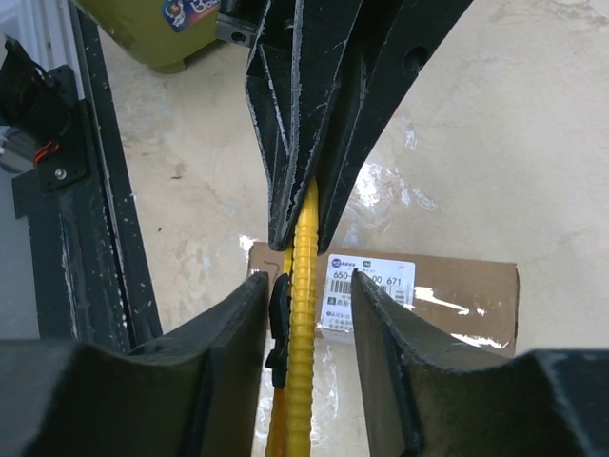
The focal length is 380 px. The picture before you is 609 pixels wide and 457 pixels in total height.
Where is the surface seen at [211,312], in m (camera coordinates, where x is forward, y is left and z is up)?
(0.101, 0.027, -0.021)

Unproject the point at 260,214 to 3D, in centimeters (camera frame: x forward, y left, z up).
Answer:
(43.9, 6.1, 2.3)

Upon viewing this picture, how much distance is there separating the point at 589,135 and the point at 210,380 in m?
0.47

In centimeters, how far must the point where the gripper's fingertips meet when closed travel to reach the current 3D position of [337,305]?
18.2

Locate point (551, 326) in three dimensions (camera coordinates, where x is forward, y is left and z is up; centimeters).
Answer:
(35.0, -22.6, -8.7)

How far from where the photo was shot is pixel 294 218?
13.7cm

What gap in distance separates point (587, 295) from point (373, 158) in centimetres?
25.2

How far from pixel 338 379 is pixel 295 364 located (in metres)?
0.28

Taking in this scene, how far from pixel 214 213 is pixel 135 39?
0.23 meters

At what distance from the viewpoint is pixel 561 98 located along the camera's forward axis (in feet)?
1.33

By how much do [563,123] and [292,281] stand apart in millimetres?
408

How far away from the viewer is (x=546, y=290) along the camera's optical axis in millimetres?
358

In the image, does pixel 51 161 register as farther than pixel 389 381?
Yes

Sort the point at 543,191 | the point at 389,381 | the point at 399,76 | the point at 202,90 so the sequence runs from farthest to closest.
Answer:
1. the point at 202,90
2. the point at 543,191
3. the point at 399,76
4. the point at 389,381

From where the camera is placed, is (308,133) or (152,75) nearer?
(308,133)

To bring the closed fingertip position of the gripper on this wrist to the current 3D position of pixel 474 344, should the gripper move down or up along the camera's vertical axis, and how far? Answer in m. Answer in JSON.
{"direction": "down", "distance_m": 0.069}

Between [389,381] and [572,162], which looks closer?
[389,381]

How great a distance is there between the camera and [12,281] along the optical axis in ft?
1.55

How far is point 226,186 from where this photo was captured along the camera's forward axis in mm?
458

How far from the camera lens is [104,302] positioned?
0.44 meters

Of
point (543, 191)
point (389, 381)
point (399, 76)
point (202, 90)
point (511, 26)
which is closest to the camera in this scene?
point (389, 381)

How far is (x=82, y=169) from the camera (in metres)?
0.49

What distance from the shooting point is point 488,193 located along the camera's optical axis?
394 mm

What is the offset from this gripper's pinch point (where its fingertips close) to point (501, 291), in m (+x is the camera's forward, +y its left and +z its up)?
(0.151, -0.155, -0.028)

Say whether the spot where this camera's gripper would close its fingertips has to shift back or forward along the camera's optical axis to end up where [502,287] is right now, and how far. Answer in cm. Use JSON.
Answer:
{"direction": "forward", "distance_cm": 15.1}

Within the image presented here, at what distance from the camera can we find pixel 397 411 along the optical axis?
0.216 feet

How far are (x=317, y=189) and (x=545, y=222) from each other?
1.090 ft
